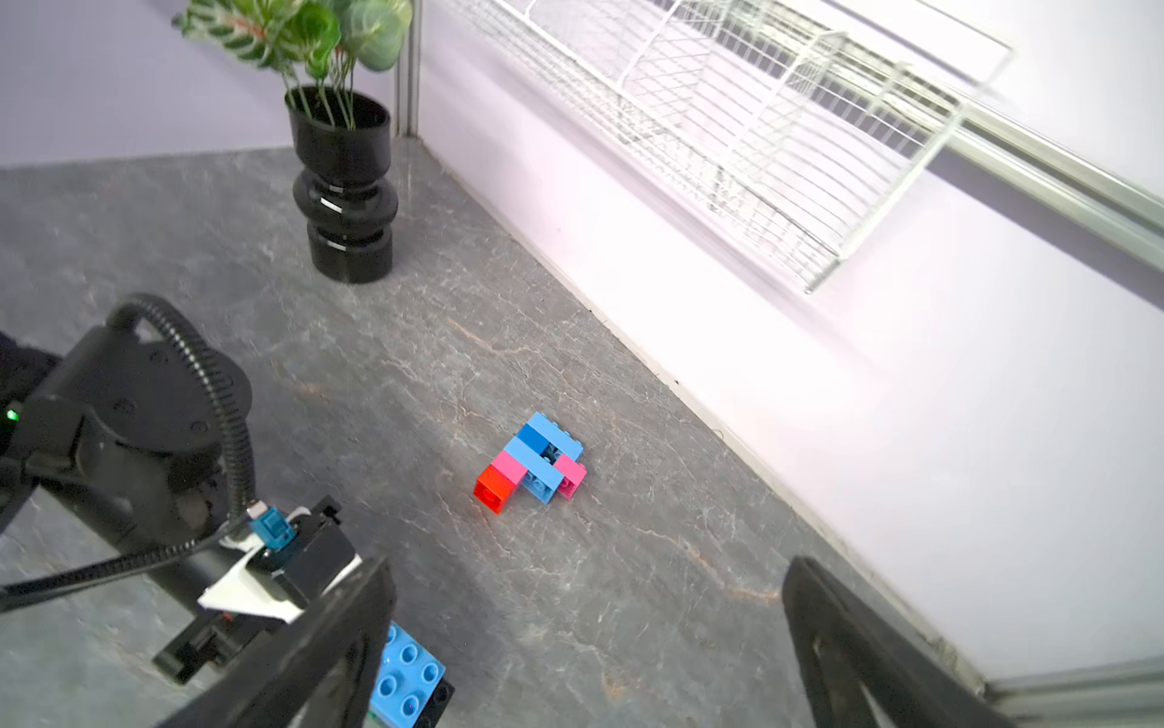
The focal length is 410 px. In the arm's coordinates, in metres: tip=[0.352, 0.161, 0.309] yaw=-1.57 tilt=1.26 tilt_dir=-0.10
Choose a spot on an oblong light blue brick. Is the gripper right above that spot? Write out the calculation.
Oblong light blue brick: at (402, 681)
Going straight down, the gripper lands at: (454, 722)
Error right in the image ≈ -0.041 m
Error up in the image ≈ 0.006 m
Image right, in the arm's axes = (cos(yaw), sin(yaw)) = (cos(-1.57), sin(-1.57)) = (0.001, -1.000)
Image up, in the arm's axes = (-sin(yaw), cos(yaw)) = (1.000, 0.001)
Move = error right * image right + error up * image up = -0.041 * (0.001, -1.000) + 0.006 * (1.000, 0.001) = (0.006, 0.041) m
Goal = tip + move = (0.352, 0.161) + (0.006, 0.041) = (0.358, 0.202) m
Length of the move = sqrt(0.006^2 + 0.041^2) = 0.041 m
Lined up (within 0.02 m)? 0.041 >= 0.02, so no
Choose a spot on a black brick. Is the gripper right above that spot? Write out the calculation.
Black brick: at (441, 699)
Going straight down, the gripper lands at: (454, 722)
Error right in the image ≈ -0.018 m
Error up in the image ≈ 0.001 m
Image right, in the arm's axes = (cos(yaw), sin(yaw)) = (cos(-1.57), sin(-1.57)) = (0.001, -1.000)
Image up, in the arm's axes = (-sin(yaw), cos(yaw)) = (1.000, 0.001)
Move = error right * image right + error up * image up = -0.018 * (0.001, -1.000) + 0.001 * (1.000, 0.001) = (0.001, 0.018) m
Goal = tip + move = (0.352, 0.161) + (0.001, 0.018) = (0.353, 0.179) m
Length of the move = sqrt(0.001^2 + 0.018^2) = 0.018 m
Lined up (within 0.02 m)? 0.018 < 0.02, so yes
